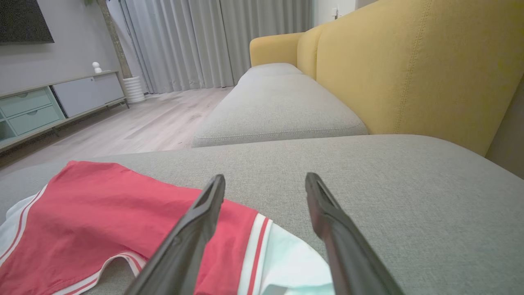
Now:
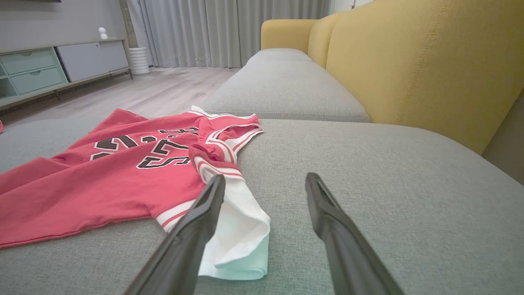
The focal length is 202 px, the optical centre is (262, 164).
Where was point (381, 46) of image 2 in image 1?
[368, 55]
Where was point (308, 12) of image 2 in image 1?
[293, 24]
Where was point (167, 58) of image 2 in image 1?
[161, 84]
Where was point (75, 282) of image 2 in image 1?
out of view
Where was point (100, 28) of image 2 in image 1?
[94, 63]
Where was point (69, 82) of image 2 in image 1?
[67, 118]
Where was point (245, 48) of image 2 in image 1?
[236, 66]
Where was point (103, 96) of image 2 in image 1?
[101, 128]
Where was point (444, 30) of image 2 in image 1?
[430, 33]
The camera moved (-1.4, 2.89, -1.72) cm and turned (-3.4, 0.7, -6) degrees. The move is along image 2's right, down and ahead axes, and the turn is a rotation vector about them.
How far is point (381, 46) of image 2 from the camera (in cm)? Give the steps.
In image 1: (368, 55)
Lens distortion: small
Corrected for the turn = (368, 55) rotated by (3.4, -0.7, 6) degrees = (380, 52)
Shift in y = 52 − 46 = 6 px, too small to triangulate
Estimated depth ≈ 62.1 cm
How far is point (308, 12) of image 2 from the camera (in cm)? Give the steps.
In image 1: (293, 24)
Lens distortion: small
Corrected for the turn = (293, 24) rotated by (3.4, -0.7, 6) degrees = (307, 10)
Shift in y = 10 − 12 = -2 px, too small to triangulate
Estimated depth ≈ 300.1 cm
